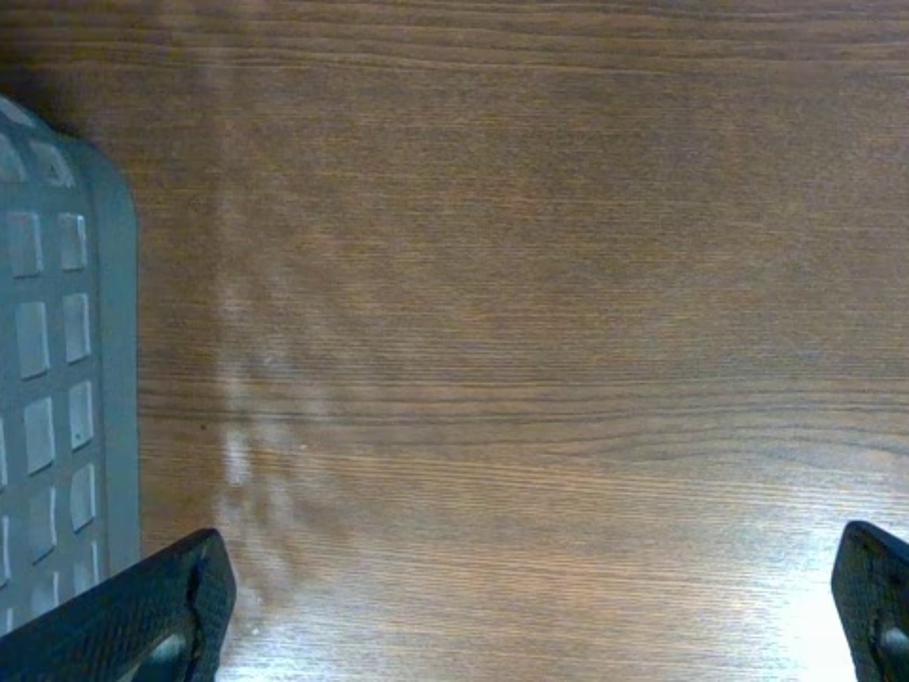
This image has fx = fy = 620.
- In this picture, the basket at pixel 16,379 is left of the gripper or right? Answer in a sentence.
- To bring the tool in line with the basket at pixel 16,379, nudge it left.
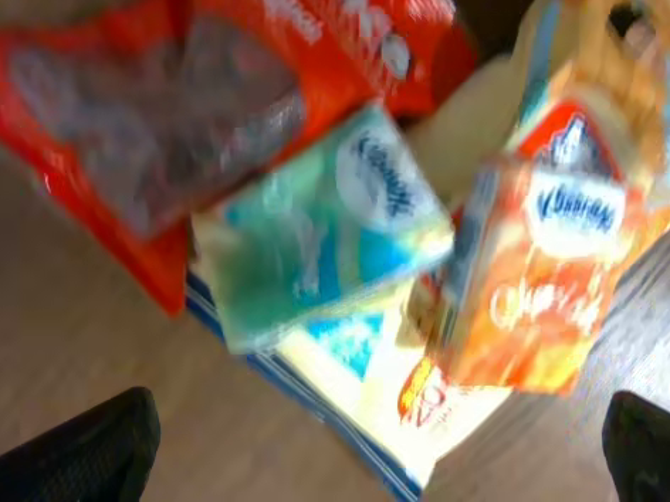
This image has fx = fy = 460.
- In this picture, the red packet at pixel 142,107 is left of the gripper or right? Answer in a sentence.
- To bring the tool in line with the red packet at pixel 142,107, nudge it left.
